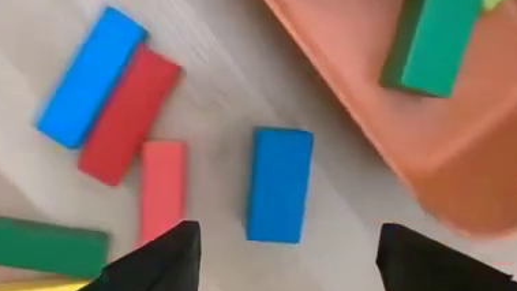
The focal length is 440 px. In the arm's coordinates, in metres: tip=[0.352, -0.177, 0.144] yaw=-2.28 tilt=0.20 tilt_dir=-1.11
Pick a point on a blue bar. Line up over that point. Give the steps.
Blue bar: at (280, 183)
Spot straight below the gripper: (254, 155)
Offset right in the picture ≈ 0.014 m
Offset up in the picture ≈ -0.015 m
Picture right, in the arm's axes = (cos(yaw), sin(yaw)) = (cos(-2.28), sin(-2.28)) = (-0.651, -0.759)
Picture up, in the arm's axes = (-sin(yaw), cos(yaw)) = (0.759, -0.651)
Move = offset right × picture right + offset up × picture up = 0.014 × (-0.651, -0.759) + (-0.015) × (0.759, -0.651) = (-0.020, -0.001) m
New position = tip + move = (0.352, -0.177) + (-0.020, -0.001) = (0.332, -0.178) m
Length of the move = √((-0.020)² + (-0.001)²) = 0.02002 m
Already lined up (within 0.02 m)? 0.02002 ≥ 0.02, so no
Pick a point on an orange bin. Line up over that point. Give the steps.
Orange bin: at (469, 118)
Spot straight below the gripper: (254, 155)
Offset right in the picture ≈ 0.133 m
Offset up in the picture ≈ 0.018 m
Picture right, in the arm's axes = (cos(yaw), sin(yaw)) = (cos(-2.28), sin(-2.28)) = (-0.651, -0.759)
Picture up, in the arm's axes = (-sin(yaw), cos(yaw)) = (0.759, -0.651)
Move = offset right × picture right + offset up × picture up = 0.133 × (-0.651, -0.759) + 0.018 × (0.759, -0.651) = (-0.073, -0.113) m
New position = tip + move = (0.352, -0.177) + (-0.073, -0.113) = (0.279, -0.290) m
Length of the move = √((-0.073)² + (-0.113)²) = 0.135 m
Already lined up (within 0.02 m)? 0.135 ≥ 0.02, so no
